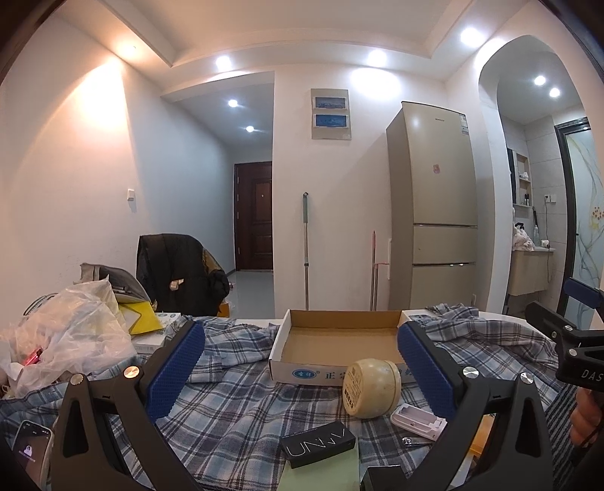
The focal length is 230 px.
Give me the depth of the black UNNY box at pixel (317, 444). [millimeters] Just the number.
165
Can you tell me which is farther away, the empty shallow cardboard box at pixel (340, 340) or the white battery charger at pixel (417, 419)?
empty shallow cardboard box
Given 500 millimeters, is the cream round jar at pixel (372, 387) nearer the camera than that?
Yes
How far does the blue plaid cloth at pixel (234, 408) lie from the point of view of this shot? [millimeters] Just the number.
236
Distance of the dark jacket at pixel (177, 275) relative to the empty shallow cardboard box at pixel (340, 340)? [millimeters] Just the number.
1295
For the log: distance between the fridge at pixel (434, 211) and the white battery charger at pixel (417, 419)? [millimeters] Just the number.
1345
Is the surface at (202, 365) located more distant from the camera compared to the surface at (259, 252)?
No
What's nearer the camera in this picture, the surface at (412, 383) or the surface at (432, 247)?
surface at (412, 383)
